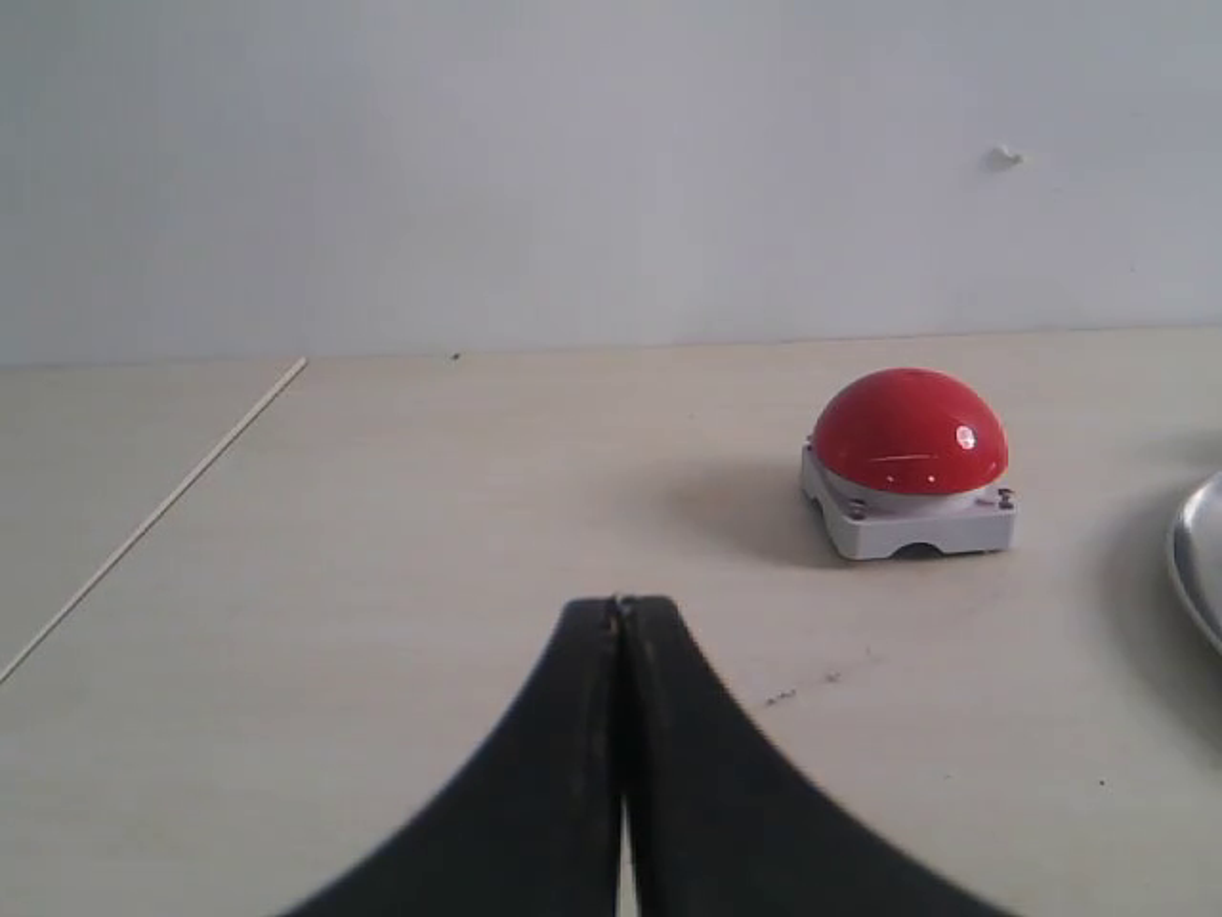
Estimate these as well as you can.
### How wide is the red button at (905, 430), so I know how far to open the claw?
0.088 m

